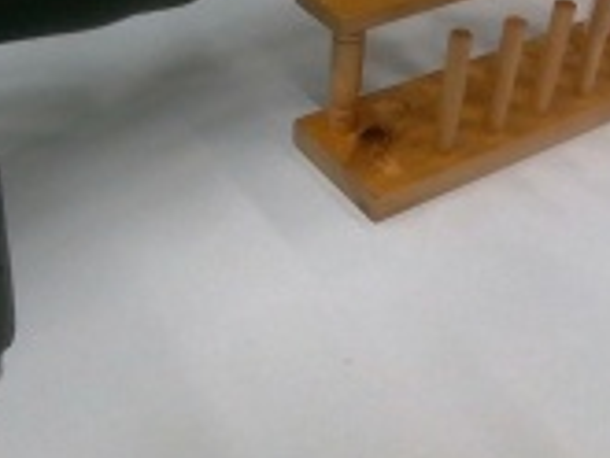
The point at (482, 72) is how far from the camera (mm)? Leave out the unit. 413
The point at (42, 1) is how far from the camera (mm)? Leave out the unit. 282
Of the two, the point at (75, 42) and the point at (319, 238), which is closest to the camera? point at (319, 238)
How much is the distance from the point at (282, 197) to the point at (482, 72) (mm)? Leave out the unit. 135
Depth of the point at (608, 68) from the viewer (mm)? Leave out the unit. 411
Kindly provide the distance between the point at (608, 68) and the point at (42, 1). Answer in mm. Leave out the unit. 284
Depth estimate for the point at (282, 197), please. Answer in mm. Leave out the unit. 357
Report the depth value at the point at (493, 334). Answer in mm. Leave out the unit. 302
